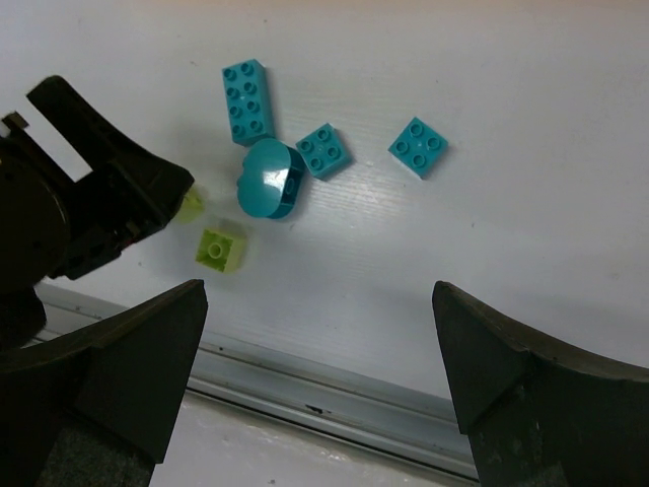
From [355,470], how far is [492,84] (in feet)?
1.05

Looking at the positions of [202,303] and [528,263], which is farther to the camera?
[528,263]

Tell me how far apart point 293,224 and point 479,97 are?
0.17 m

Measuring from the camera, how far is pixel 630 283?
27.1 centimetres

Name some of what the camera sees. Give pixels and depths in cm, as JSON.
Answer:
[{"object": "green brick", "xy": [221, 249], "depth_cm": 33.5}, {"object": "cyan bricks", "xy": [266, 181], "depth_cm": 31.0}, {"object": "metal rail", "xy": [335, 390], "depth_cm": 34.2}]

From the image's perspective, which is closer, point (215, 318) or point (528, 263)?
point (528, 263)

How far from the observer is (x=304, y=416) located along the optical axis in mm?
351

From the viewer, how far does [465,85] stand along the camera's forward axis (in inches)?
11.71

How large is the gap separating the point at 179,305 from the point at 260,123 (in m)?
0.23

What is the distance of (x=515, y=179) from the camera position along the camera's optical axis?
28.9 centimetres

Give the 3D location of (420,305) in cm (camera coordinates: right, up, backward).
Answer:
(6.7, -5.1, -31.0)

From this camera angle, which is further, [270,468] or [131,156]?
[270,468]

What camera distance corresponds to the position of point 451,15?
11.77 inches

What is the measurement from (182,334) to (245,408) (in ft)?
0.90

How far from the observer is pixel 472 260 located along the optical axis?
29.9cm

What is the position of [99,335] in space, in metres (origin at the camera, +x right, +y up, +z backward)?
(-0.054, -0.022, -0.091)

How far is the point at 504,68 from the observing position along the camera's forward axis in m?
0.29

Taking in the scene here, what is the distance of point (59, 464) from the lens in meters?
0.07
